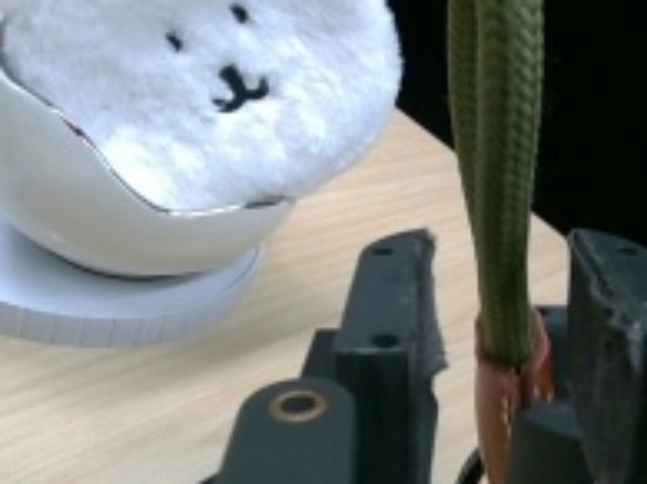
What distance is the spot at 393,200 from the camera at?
48.6 cm.
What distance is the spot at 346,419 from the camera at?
7.0 cm.
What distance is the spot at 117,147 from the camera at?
27.2 cm.
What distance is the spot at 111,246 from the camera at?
27.2 cm.
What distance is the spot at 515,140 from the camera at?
9.0 cm.
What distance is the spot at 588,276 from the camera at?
9.1 cm.
